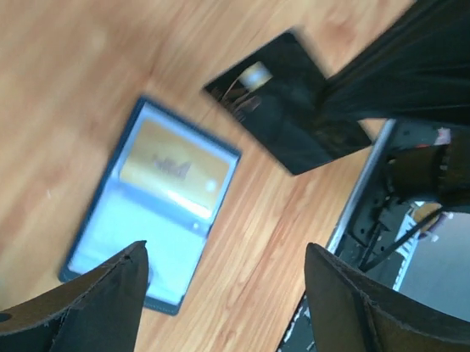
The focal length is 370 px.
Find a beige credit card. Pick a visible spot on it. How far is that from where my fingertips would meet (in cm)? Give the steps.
Where the fingertips would meet: at (225, 250), depth ≈ 14.9 cm
Beige credit card: at (170, 167), depth ≈ 30.5 cm
Ahead = object depth − fingertip depth = 30.5 − 14.9 = 15.6 cm
Right of the fingertips ≈ -4.7 cm
Down from the fingertips ≈ -5.0 cm
Straight-line distance = √(ahead² + right² + down²) = √(15.6² + (-4.7)² + (-5.0)²) = 17.0 cm
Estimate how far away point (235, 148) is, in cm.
33.8
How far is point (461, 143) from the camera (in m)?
0.340
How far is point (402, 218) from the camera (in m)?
0.444
